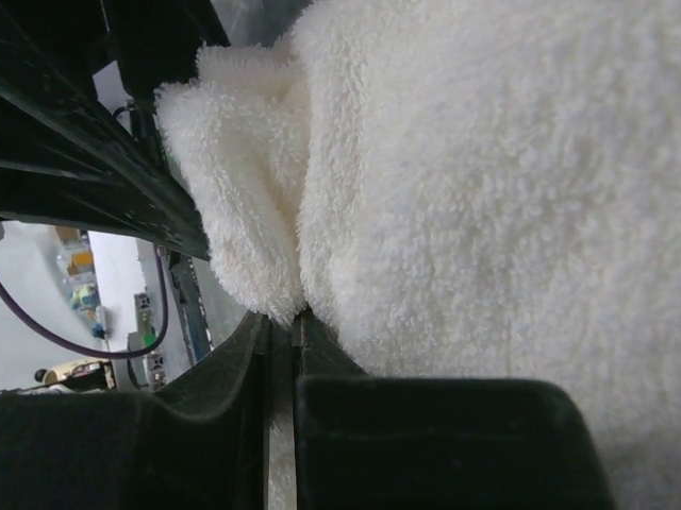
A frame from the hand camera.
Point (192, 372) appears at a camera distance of 84 mm.
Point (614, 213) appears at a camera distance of 67 mm.
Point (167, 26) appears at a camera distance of 143 mm.
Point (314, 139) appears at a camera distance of 106 mm.
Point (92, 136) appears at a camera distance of 112 mm.
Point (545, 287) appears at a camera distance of 77 mm.
